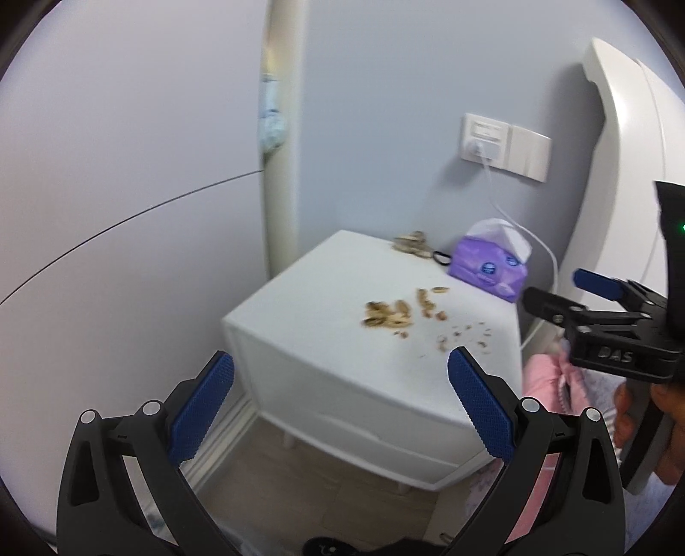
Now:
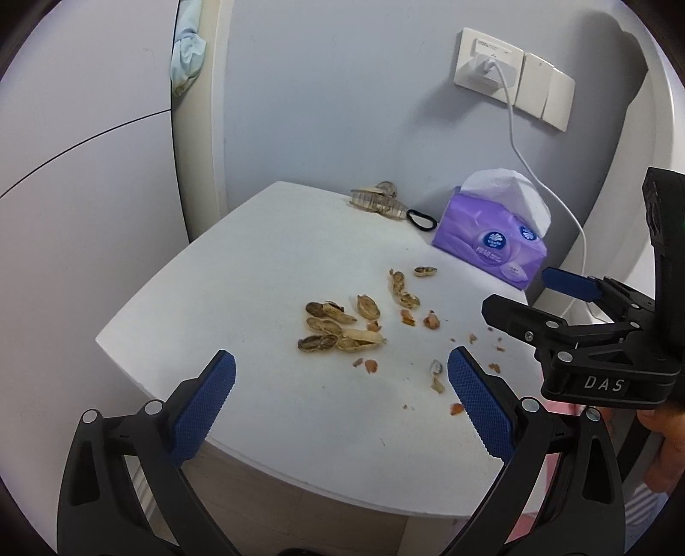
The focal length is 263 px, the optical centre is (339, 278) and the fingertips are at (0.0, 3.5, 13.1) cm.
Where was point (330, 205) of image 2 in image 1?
[379, 248]
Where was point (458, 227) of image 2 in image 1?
[464, 261]
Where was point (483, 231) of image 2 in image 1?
[481, 262]
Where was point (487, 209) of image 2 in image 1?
[483, 247]
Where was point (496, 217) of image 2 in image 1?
[489, 252]
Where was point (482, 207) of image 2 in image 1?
[480, 246]
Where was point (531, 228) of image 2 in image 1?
[515, 257]
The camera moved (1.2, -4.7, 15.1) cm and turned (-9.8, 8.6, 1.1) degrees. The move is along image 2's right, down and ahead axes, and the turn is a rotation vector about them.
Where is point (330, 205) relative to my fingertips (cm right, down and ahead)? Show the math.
In image 1: (379, 248)
Lens distortion: small
Corrected for the turn = (379, 248) rotated by (9.8, -8.6, -1.1) degrees = (339, 201)
Disparity in x = 339 − 330 = 9 px, too small to triangulate
Estimated depth ≈ 34.0 cm
Right of the camera ≈ -1.2 cm
Down from the camera ≈ -9.6 cm
Offset = (right, down, depth) − fingertips = (-1.2, -9.6, 34.0) − (0.0, 3.5, 13.1) = (-1.2, -13.1, 20.9) cm
Between the fingers? no
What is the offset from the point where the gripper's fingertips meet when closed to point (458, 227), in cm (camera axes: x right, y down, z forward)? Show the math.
In image 1: (464, 261)
Lens distortion: too large to triangulate
Estimated depth ≈ 26.8 cm
Right of the camera ≈ 13.2 cm
Down from the camera ≈ -5.7 cm
Offset = (right, down, depth) − fingertips = (13.2, -5.7, 26.8) − (0.0, 3.5, 13.1) = (13.2, -9.2, 13.7) cm
Between the fingers? no
